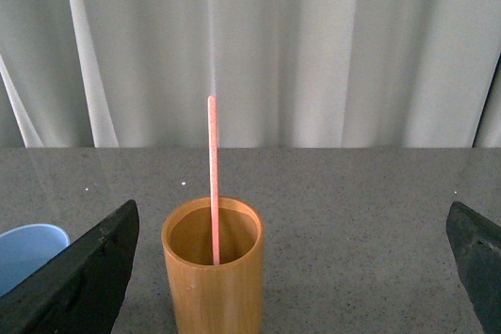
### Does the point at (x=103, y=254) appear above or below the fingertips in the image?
Below

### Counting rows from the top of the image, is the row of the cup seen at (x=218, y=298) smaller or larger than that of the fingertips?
Larger

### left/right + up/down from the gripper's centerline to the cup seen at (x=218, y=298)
Left by 4 cm / down by 18 cm

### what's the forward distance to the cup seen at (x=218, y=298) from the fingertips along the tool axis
10 cm

